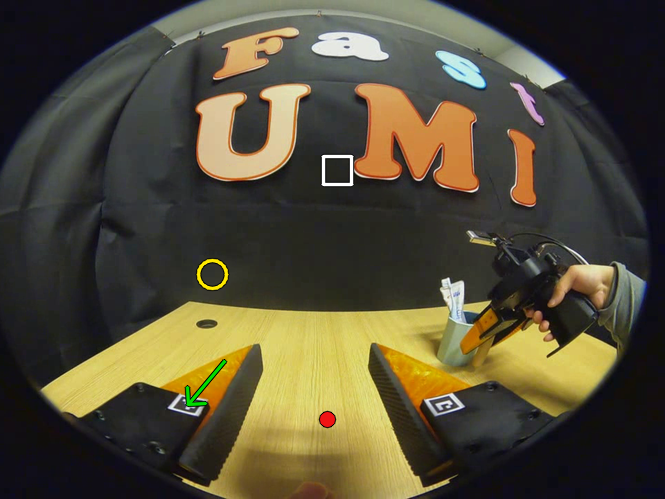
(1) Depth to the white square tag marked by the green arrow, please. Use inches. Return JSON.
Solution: {"value_in": 2.0}
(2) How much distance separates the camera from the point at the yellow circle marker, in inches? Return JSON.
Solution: {"value_in": 22.2}
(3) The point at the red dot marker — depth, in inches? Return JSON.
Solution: {"value_in": 8.9}
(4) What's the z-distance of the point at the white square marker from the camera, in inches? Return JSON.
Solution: {"value_in": 20.3}
